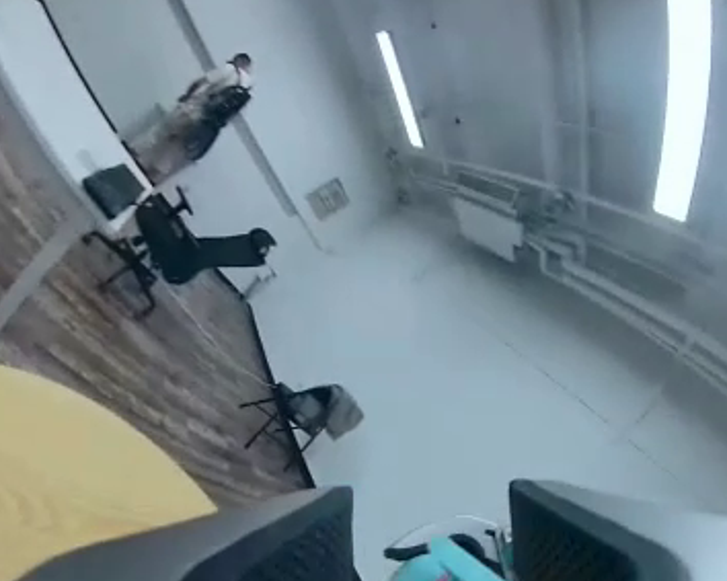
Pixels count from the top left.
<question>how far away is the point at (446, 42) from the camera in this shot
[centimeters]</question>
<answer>It's roughly 301.3 centimeters from the lens.</answer>
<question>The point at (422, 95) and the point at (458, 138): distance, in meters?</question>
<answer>Straight line: 0.731 meters.</answer>
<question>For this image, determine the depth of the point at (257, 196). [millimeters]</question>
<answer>4629 millimeters or so.</answer>
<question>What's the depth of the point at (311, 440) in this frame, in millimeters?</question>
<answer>Depth: 2653 millimeters.</answer>
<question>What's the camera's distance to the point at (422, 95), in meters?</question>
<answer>3.636 meters, roughly.</answer>
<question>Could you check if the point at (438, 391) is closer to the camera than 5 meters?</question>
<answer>Yes</answer>
